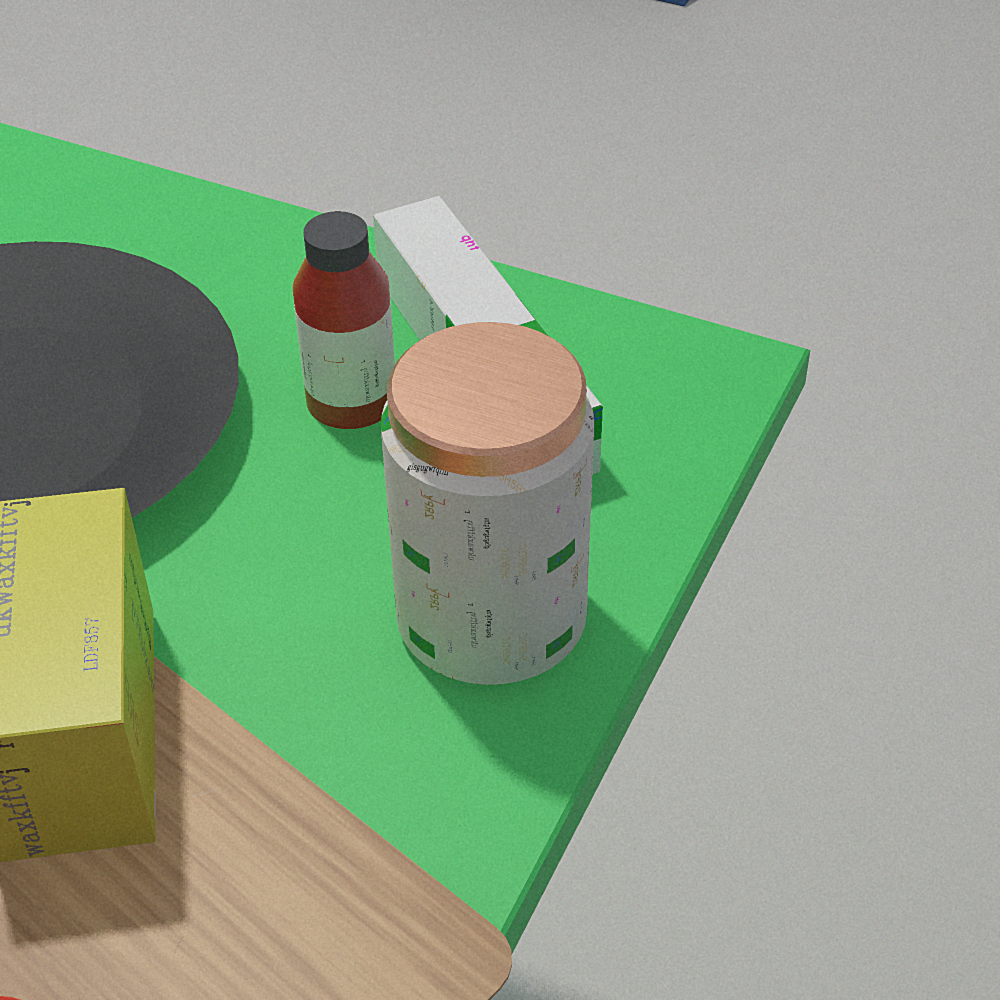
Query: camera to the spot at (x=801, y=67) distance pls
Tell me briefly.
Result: 228.9cm.
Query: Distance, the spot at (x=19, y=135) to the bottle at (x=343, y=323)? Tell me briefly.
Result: 34.9cm
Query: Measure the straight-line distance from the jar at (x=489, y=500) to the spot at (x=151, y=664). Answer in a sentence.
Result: They're about 18.3cm apart.
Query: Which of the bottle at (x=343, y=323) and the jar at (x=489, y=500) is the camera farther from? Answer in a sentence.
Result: It would be the bottle.
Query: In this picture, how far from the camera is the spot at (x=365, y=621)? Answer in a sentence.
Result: The spot at (x=365, y=621) sits about 77.7cm away.
